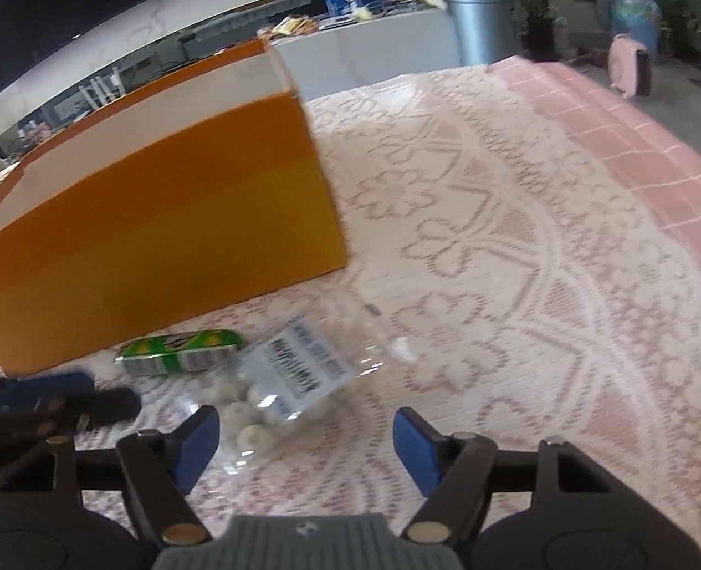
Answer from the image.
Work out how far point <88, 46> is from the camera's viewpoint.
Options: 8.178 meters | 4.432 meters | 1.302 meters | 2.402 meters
1.302 meters
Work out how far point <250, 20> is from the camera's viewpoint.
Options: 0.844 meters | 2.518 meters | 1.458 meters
1.458 meters
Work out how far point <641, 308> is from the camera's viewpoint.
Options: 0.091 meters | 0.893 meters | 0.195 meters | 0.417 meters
0.195 meters
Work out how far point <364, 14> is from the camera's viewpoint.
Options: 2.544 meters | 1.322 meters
1.322 meters
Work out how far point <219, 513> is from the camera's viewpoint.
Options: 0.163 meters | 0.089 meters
0.163 meters
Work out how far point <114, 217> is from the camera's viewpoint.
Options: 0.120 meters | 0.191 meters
0.191 meters
